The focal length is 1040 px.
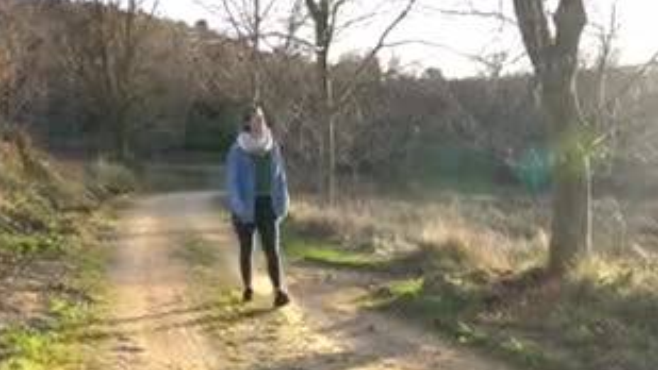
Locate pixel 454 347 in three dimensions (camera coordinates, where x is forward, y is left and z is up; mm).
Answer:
(9567, -1158, -1501)

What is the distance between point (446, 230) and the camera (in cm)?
1806

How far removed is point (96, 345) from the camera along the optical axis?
354 inches

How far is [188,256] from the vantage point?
16713mm

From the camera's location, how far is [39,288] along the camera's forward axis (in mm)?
12023

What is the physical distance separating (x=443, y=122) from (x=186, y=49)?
15566 millimetres

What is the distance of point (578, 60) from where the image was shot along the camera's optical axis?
39.7 feet

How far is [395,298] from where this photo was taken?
40.7 feet

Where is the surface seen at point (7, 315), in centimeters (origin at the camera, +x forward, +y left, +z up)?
(994, 308, -126)

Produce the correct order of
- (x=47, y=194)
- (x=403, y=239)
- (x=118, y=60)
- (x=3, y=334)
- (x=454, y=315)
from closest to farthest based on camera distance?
(x=3, y=334)
(x=454, y=315)
(x=403, y=239)
(x=47, y=194)
(x=118, y=60)

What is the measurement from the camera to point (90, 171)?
44.1 m

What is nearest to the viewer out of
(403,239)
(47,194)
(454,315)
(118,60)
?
(454,315)

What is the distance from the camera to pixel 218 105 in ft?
211

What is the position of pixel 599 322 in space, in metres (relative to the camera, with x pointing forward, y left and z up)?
(9.75, -2.53, -1.29)

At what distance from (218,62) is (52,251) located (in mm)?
29158

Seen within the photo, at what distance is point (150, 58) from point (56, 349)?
53.8 metres

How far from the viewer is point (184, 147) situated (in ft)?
226

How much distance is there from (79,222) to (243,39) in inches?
485

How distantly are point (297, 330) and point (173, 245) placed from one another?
9149 millimetres

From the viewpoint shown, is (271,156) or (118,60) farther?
(118,60)

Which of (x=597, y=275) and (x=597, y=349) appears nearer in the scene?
(x=597, y=349)

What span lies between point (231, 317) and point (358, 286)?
12.9 ft
